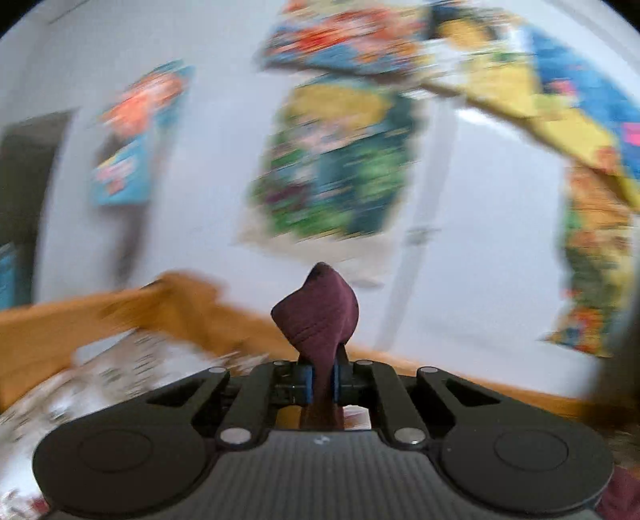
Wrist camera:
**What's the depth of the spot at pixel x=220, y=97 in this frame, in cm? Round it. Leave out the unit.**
48

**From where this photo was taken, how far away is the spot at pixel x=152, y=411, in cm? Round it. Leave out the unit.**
6

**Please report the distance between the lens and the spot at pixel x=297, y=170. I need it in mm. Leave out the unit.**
475

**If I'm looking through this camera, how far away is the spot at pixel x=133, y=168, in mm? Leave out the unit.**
419

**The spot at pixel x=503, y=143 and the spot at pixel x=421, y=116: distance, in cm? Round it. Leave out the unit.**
16

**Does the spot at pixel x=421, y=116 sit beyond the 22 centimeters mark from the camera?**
yes

